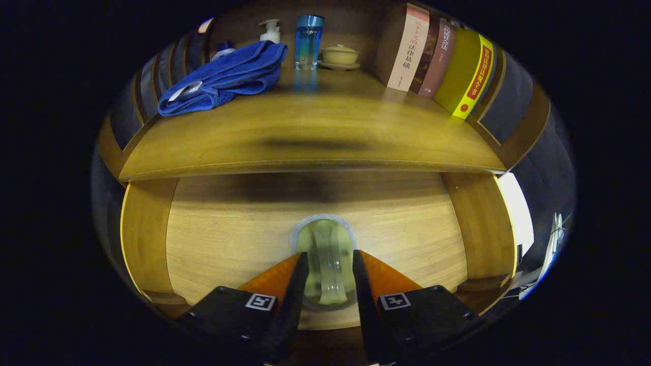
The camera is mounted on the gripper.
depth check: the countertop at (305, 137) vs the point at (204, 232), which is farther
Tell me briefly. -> The point at (204, 232).
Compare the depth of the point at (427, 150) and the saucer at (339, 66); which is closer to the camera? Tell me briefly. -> I'd say the point at (427, 150).
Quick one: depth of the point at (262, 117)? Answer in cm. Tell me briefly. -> Looks like 11.9 cm.
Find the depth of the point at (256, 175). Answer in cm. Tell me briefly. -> Roughly 22.7 cm.
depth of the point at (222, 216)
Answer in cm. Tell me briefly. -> 19.0 cm.
